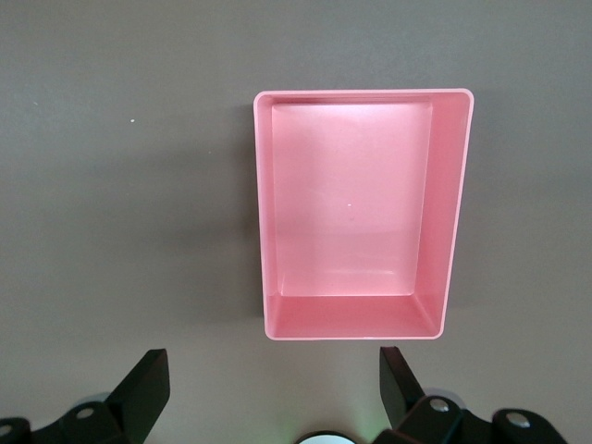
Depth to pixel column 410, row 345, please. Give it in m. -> 0.604 m
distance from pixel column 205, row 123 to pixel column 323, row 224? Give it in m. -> 0.221 m
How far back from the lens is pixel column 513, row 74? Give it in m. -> 0.463 m
